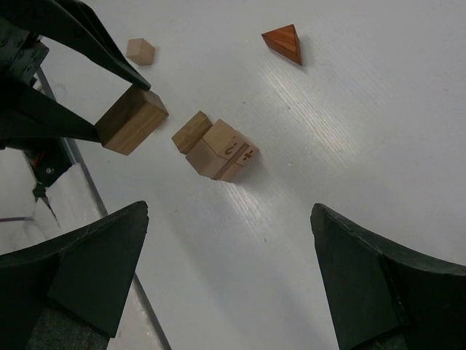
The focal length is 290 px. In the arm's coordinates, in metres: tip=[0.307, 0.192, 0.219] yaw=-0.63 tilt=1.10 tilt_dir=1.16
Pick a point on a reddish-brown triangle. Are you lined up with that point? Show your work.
Reddish-brown triangle: pixel (282, 40)
Spot straight below the gripper: (306, 218)
Gap right in the image ≈ -0.014 m
Gap up in the image ≈ 0.214 m
Image right, in the arm's axes = (cos(yaw), sin(yaw)) = (cos(-0.63), sin(-0.63)) = (0.808, -0.589)
Image up, in the arm's axes = (-sin(yaw), cos(yaw)) = (0.589, 0.808)
Move = gap right * image right + gap up * image up = -0.014 * (0.808, -0.589) + 0.214 * (0.589, 0.808) = (0.115, 0.181) m
Target = tip + move = (0.307, 0.192) + (0.115, 0.181) = (0.422, 0.373) m
Length of the move = sqrt(0.115^2 + 0.181^2) = 0.214 m
Lined up (within 0.02 m)? 0.214 >= 0.02, so no
